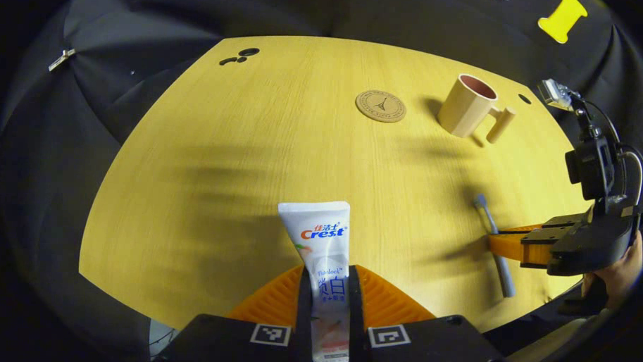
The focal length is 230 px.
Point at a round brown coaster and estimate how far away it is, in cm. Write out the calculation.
Pixel: (379, 106)
Edges: (355, 99), (405, 113)
Size in the image = sqrt((405 - 355)**2 + (113 - 99)**2) = 52 px
Physical size ~ 9.4 cm
Distance = focal length * physical size / size in the image = 230 * 9.4 / 52 = 41.6 cm
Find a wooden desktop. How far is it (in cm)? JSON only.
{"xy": [235, 157], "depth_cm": 29.6}
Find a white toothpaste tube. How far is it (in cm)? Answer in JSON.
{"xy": [325, 242], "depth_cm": 11.4}
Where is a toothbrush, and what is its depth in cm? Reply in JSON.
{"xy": [505, 276], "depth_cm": 20.3}
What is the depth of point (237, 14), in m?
0.446
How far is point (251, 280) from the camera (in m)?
0.204
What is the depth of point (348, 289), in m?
0.108
